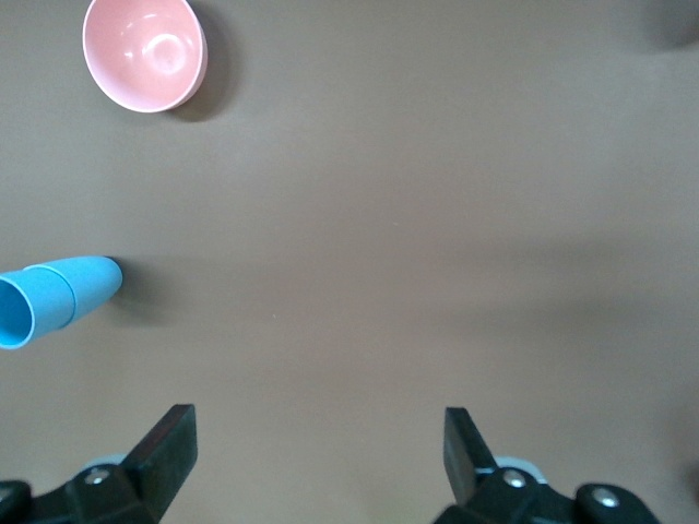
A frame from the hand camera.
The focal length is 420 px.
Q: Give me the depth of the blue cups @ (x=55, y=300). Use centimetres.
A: 44.9 centimetres
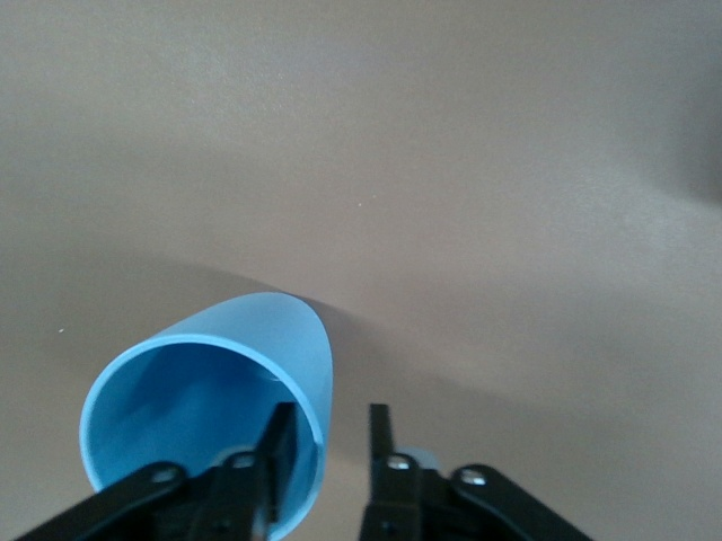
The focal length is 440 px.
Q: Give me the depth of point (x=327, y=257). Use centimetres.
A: 22.8 centimetres
